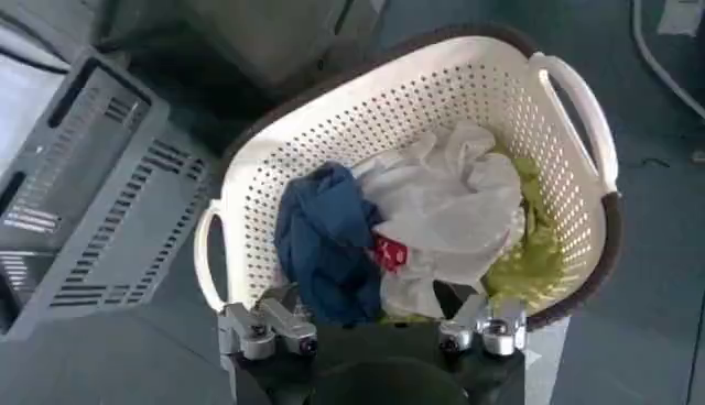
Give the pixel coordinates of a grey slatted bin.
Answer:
[100,197]

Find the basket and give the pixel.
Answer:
(442, 76)

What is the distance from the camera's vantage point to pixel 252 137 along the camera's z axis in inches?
18.54
